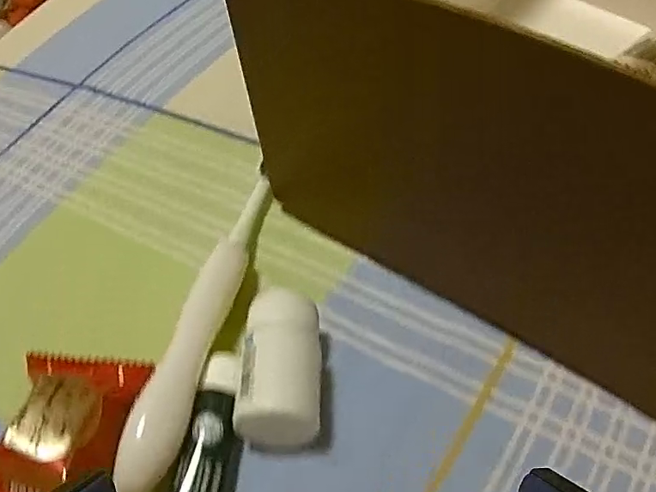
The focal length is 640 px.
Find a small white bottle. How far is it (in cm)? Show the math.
Position in the image: (278, 379)
Edge pixels: (276, 451), (281, 288)
Size in the image = sqrt((281 - 276)^2 + (451 - 288)^2) = 163 px
Real size ≈ 5.4 cm
Distance = focal length * real size / size in the image = 640 * 5.4 / 163 = 21.2 cm
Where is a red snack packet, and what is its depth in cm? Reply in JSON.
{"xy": [46, 439], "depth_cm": 18.7}
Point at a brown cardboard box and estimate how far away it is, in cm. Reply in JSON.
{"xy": [613, 258], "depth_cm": 15.9}
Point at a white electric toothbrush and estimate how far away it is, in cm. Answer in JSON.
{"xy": [184, 370], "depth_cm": 20.6}
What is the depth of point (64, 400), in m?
0.20
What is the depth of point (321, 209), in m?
0.25
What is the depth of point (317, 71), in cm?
18.8
